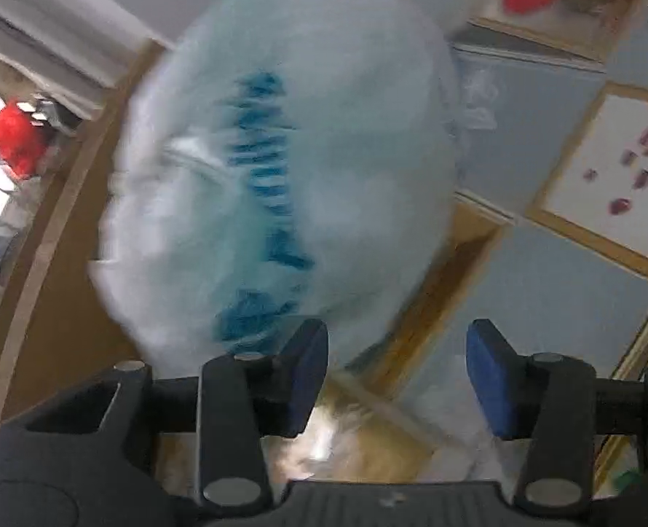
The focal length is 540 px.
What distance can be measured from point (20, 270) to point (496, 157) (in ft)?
1.821

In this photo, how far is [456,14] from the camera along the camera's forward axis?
0.971 ft

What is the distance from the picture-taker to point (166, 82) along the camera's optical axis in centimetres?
25.7

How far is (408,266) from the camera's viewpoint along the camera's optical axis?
20.4 cm

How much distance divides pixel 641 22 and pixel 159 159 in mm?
226

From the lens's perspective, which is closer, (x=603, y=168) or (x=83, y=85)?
(x=603, y=168)

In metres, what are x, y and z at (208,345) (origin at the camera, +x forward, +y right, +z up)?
(0.223, -0.049, -0.035)

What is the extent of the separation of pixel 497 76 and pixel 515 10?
1.91 inches

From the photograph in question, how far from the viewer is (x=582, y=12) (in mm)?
216

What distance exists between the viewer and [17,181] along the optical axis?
7.228 ft

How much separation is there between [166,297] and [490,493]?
0.188 meters

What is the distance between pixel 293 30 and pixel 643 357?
20.2 centimetres

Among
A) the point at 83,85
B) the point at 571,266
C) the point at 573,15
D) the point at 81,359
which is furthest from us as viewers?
the point at 83,85

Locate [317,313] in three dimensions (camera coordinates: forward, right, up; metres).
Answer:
(0.205, -0.003, -0.019)

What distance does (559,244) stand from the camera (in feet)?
0.589

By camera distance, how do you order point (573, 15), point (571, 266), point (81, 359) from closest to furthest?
point (571, 266) → point (573, 15) → point (81, 359)

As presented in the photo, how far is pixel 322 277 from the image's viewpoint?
0.655 feet

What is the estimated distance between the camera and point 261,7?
9.98 inches

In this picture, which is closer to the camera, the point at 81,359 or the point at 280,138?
the point at 280,138

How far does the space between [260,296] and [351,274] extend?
3.6cm

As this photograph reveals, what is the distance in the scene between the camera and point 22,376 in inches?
10.77

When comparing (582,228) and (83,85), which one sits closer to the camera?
(582,228)

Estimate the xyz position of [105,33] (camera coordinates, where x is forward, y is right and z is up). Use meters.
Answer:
(1.586, -0.744, 0.732)
